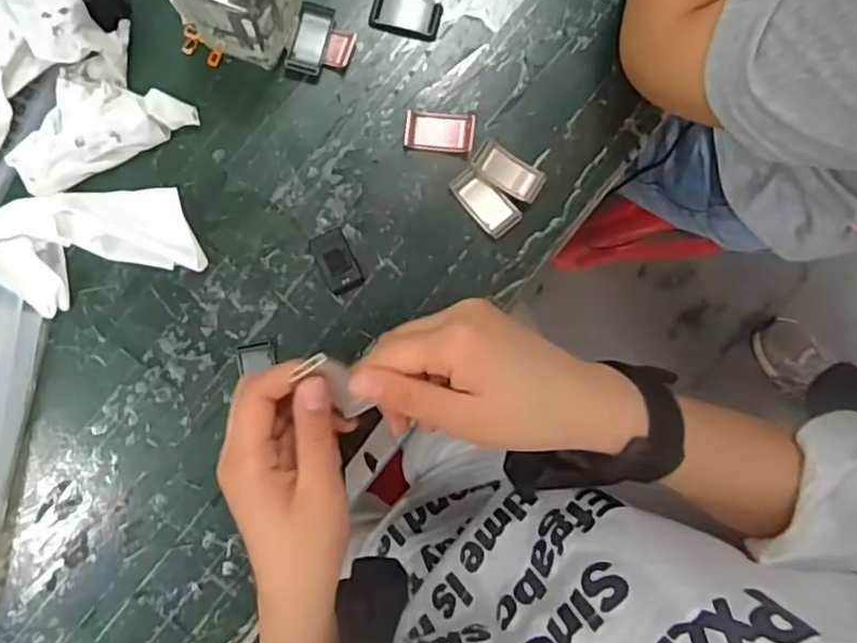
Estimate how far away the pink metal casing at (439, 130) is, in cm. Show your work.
Edges: (404, 130), (474, 135)
Physical size ≈ 4.6 cm
Apparent size = √((474 - 404)² + (135 - 130)²) = 70 px
Focal length ≈ 650 px
Distance = focal length × physical size / apparent size = 650 × 4.6 / 70 = 42.7 cm
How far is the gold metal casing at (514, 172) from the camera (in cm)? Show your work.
Edges: (477, 153), (539, 192)
Physical size ≈ 4.7 cm
Apparent size = √((539 - 477)² + (192 - 153)²) = 73 px
Distance = focal length × physical size / apparent size = 650 × 4.7 / 73 = 41.8 cm
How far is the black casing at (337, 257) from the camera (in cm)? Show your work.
Edges: (322, 233), (351, 290)
Physical size ≈ 4.1 cm
Apparent size = √((351 - 322)² + (290 - 233)²) = 64 px
Distance = focal length × physical size / apparent size = 650 × 4.1 / 64 = 41.6 cm
